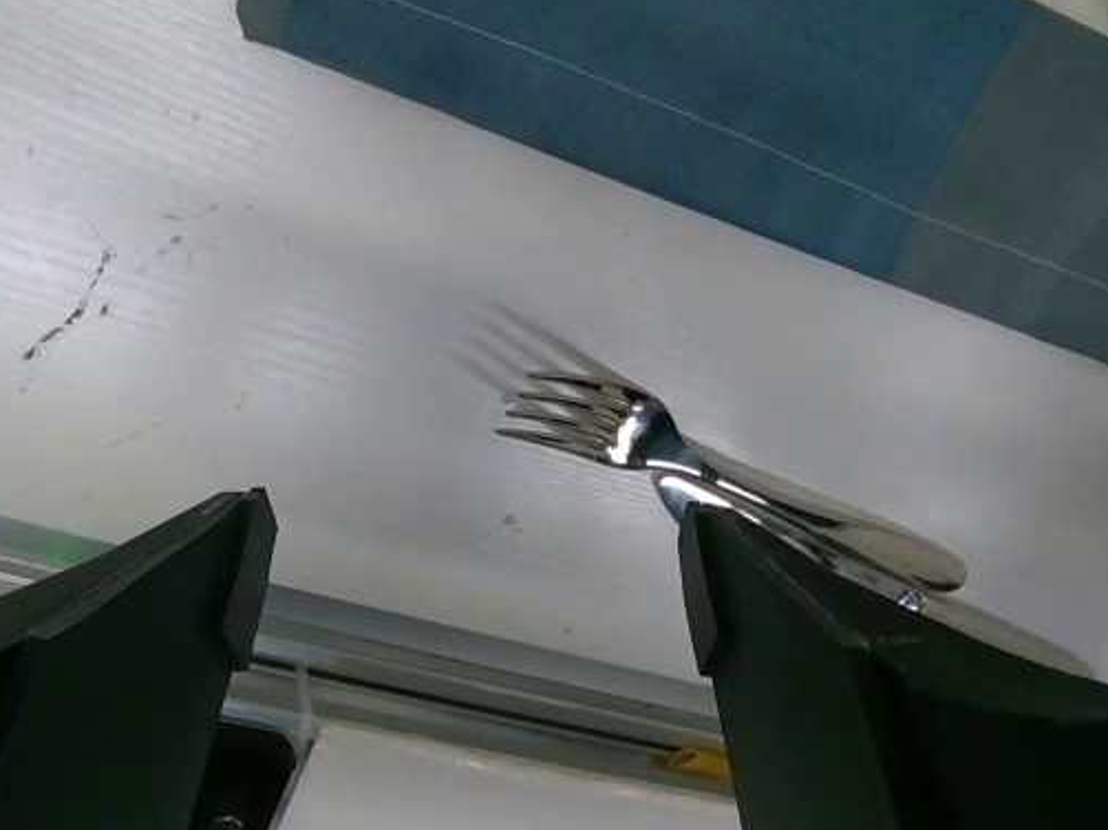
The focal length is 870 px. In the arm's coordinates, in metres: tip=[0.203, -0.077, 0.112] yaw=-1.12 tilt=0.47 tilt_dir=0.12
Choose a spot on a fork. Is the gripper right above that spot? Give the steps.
Fork: pixel (605, 422)
Where the gripper would land: (425, 323)
Error right in the image ≈ 0.054 m
Error up in the image ≈ -0.034 m
Image right, in the arm's axes = (cos(yaw), sin(yaw)) = (cos(-1.12), sin(-1.12)) = (0.436, -0.900)
Image up, in the arm's axes = (-sin(yaw), cos(yaw)) = (0.900, 0.436)
Move = error right * image right + error up * image up = 0.054 * (0.436, -0.900) + (-0.034) * (0.900, 0.436) = (-0.007, -0.063) m
Goal = tip + move = (0.203, -0.077) + (-0.007, -0.063) = (0.196, -0.140) m
Length of the move = sqrt((-0.007)^2 + (-0.063)^2) = 0.063 m
Lined up (within 0.02 m)? 0.063 >= 0.02, so no
